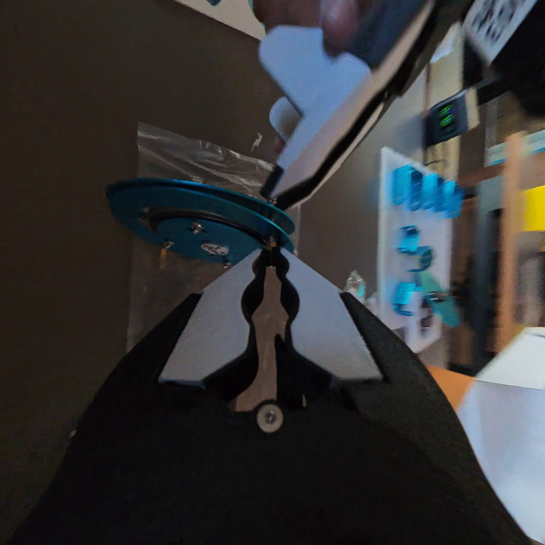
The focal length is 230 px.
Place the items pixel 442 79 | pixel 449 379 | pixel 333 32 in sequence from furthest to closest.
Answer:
pixel 442 79, pixel 449 379, pixel 333 32

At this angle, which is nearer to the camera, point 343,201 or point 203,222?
point 203,222

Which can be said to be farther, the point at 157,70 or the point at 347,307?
the point at 157,70

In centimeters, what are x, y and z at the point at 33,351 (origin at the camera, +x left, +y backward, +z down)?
(16.2, -15.5, 5.3)

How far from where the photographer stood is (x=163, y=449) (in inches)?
1.83

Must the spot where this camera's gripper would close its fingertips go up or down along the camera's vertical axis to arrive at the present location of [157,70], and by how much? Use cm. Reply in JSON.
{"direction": "up", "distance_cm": 15.7}

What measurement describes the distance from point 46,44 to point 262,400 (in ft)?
1.144

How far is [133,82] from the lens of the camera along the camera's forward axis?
185 mm

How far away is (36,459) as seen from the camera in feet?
0.512

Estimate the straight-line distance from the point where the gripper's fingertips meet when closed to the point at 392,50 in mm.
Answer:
107

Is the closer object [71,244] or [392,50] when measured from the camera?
[392,50]

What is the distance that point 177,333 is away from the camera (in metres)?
0.077

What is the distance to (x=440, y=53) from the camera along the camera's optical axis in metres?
0.424

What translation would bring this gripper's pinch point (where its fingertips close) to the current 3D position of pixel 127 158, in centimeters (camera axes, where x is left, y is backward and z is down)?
(11.6, -3.1, -7.6)

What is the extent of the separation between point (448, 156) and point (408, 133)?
7.31 inches

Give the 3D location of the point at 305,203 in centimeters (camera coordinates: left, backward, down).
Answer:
(-4.1, -29.0, -8.7)

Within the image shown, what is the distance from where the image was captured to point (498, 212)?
39.54 inches

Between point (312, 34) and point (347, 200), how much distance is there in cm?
24.9

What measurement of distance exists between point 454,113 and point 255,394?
619 mm

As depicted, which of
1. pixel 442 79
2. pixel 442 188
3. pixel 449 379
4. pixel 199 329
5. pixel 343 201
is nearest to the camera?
pixel 199 329

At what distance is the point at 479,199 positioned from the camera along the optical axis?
3.388 feet

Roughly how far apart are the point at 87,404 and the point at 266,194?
20.2 centimetres

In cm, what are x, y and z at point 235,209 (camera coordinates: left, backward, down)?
(1.9, -11.6, -3.2)

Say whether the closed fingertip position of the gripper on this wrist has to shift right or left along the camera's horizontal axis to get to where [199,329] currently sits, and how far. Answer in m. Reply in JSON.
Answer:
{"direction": "left", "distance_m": 0.024}

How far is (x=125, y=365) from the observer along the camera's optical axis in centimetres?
6.7

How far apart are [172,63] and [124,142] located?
8.8 centimetres

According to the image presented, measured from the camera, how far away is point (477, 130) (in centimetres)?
292.8
